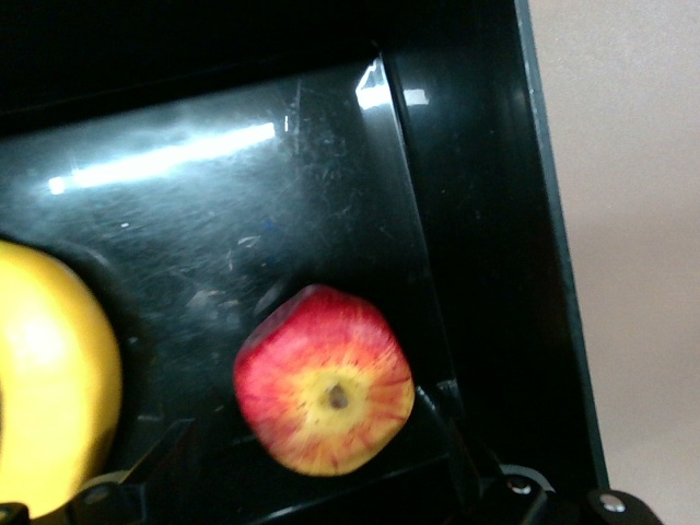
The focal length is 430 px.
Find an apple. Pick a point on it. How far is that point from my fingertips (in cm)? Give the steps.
Where the fingertips would meet: pixel (326, 427), depth ≈ 16.4 cm
Apple: pixel (324, 384), depth ≈ 14.9 cm
Forward = object depth - fingertip depth = 14.9 - 16.4 = -1.5 cm
Right of the fingertips ≈ 0.0 cm
Down from the fingertips ≈ -2.1 cm
Straight-line distance = sqrt(forward^2 + right^2 + down^2) = sqrt((-1.5)^2 + 0.0^2 + (-2.1)^2) = 2.6 cm
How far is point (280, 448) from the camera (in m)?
0.15
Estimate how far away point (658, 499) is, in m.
0.27
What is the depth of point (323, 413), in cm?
15.1
